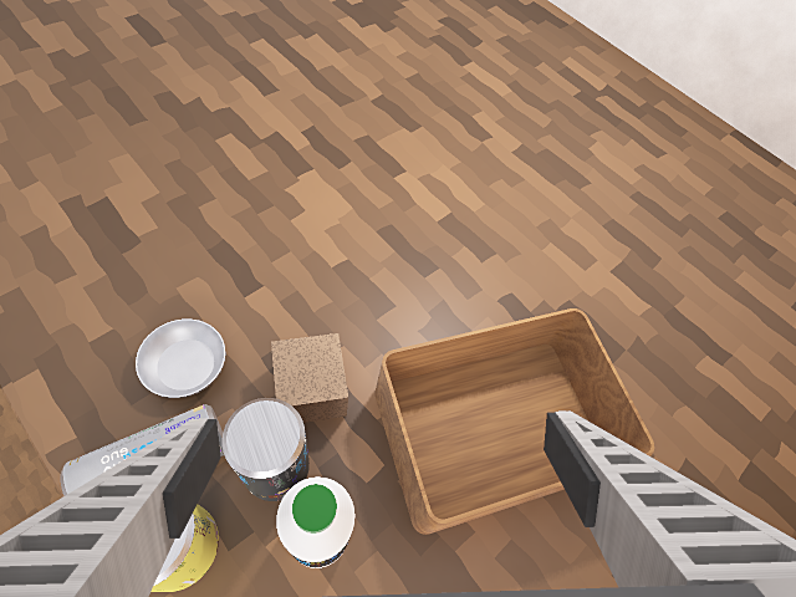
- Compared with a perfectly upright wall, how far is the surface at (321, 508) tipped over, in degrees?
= 90
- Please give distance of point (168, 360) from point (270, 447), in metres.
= 0.215
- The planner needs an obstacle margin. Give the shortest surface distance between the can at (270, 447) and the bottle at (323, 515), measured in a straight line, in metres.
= 0.014
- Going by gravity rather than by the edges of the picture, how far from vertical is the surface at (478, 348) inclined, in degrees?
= 0
